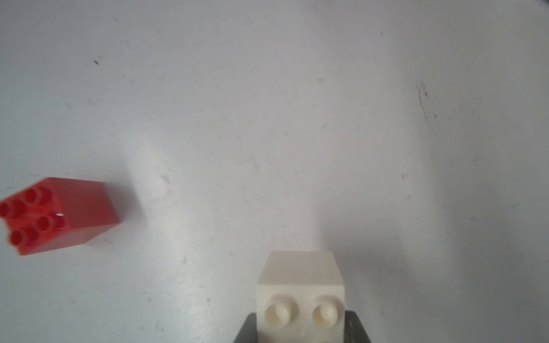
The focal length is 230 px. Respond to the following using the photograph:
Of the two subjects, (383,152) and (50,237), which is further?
(383,152)

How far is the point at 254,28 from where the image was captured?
17.2 centimetres

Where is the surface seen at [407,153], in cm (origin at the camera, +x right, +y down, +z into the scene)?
(9.7, -1.2, 16.7)

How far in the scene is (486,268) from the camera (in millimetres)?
162

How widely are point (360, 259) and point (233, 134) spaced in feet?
0.405

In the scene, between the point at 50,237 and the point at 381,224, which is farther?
the point at 381,224

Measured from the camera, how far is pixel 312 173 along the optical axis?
165 millimetres

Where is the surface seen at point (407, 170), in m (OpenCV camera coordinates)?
(0.097, 0.000, 0.166)

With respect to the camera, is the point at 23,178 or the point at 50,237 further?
the point at 23,178

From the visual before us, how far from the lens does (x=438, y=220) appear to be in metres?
0.164

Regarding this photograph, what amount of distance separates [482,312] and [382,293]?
0.248 feet

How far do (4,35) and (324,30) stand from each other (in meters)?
0.226

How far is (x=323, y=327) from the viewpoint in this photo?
0.074 metres

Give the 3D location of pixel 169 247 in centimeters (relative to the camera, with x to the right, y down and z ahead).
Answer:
(-7.4, 5.0, 16.0)

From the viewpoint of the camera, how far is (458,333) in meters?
0.158

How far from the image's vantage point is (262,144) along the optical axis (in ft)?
0.544

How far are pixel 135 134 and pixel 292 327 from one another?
0.511 ft

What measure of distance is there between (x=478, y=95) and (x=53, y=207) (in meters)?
0.291

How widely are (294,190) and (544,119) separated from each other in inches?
7.64

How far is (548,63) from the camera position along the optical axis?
0.175 metres

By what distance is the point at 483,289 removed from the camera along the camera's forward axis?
0.527 feet
